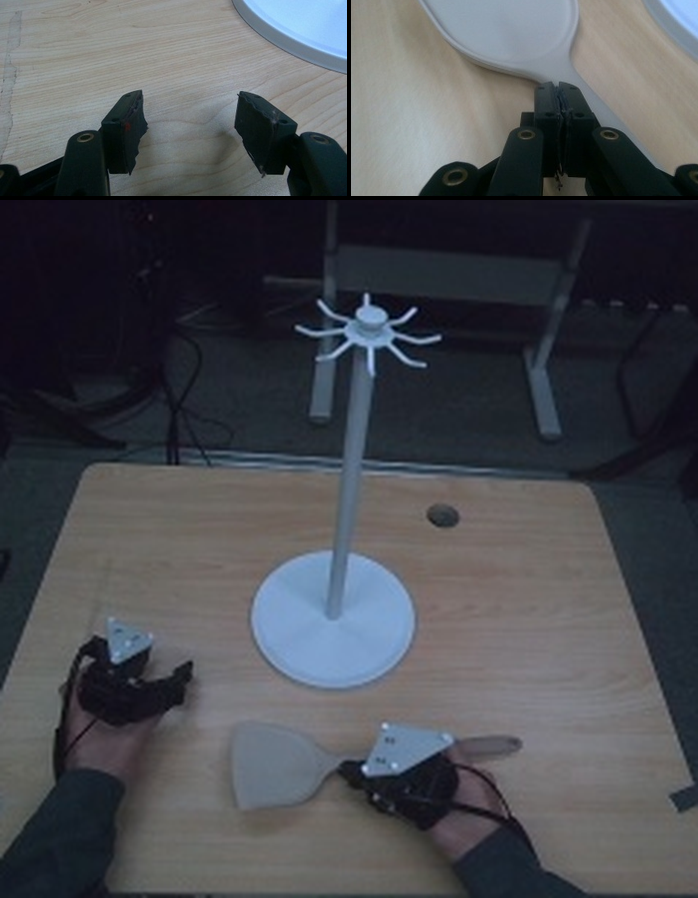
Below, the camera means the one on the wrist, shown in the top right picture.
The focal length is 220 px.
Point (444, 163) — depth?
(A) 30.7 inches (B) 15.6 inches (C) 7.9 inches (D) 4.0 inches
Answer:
D
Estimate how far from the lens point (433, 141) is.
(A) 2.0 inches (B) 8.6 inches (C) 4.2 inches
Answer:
C
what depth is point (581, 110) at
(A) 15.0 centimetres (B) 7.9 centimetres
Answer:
B
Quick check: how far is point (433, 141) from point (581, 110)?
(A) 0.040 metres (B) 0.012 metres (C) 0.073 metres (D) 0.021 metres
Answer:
C
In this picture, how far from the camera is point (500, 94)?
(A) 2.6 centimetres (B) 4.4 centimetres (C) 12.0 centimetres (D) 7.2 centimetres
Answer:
C
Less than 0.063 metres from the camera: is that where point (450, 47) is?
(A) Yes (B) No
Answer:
B
